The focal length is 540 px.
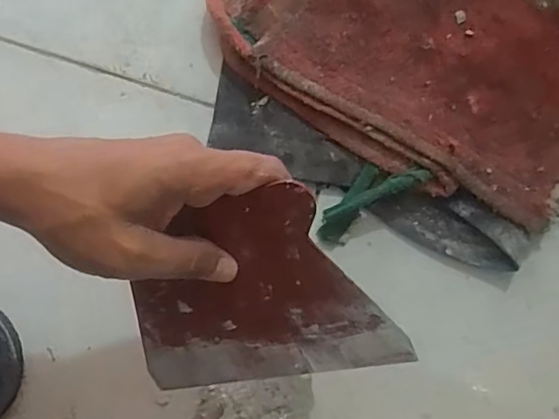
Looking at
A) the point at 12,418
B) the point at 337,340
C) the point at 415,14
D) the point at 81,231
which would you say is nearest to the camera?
the point at 81,231

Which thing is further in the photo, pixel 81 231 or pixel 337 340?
pixel 337 340

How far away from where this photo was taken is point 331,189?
446 millimetres

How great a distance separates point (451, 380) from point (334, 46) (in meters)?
0.285

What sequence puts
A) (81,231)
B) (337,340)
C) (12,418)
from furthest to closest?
(12,418) > (337,340) > (81,231)

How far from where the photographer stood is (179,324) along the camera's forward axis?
12.97 inches

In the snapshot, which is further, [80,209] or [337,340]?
[337,340]

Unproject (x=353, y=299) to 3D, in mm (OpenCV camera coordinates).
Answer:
(40, 48, 290)

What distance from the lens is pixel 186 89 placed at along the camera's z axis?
1.508ft

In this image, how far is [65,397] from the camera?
407mm

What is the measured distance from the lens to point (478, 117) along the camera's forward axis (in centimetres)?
44.3

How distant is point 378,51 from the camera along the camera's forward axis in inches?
17.75

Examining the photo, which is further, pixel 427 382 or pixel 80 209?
pixel 427 382

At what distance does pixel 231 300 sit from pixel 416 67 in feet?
0.864

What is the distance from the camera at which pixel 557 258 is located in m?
0.445

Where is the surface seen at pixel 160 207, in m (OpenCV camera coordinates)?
(-0.057, -0.001, 0.254)

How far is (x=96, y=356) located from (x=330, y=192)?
22.6cm

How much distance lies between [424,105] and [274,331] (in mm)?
234

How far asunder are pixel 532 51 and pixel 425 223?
17.9cm

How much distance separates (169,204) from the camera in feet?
0.836

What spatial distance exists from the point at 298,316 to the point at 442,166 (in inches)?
7.41

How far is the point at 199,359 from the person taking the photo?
1.123 feet

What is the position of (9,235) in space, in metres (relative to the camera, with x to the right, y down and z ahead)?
(-0.216, 0.021, 0.424)
